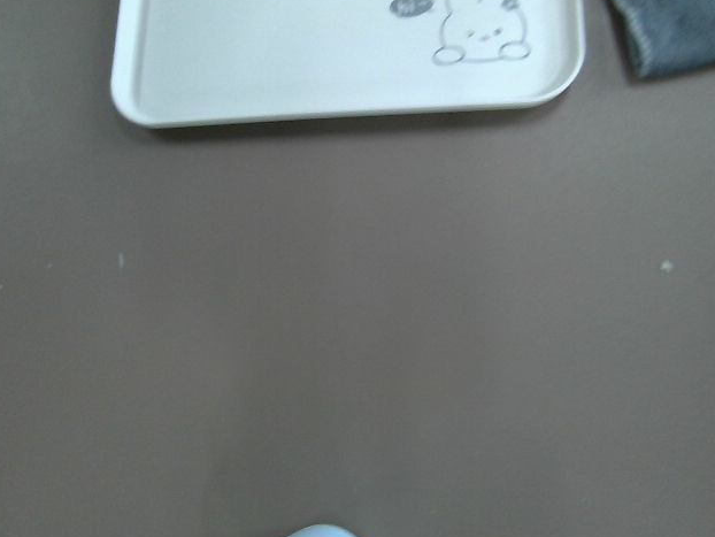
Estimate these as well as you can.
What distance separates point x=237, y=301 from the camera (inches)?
about 13.1 in

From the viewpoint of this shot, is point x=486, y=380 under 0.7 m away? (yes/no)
yes

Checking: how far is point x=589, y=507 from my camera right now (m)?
about 0.285 m

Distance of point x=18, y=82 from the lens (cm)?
about 38.5 cm

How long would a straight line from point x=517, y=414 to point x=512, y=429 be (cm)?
about 0.9 cm

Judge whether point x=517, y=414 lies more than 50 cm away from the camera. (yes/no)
no

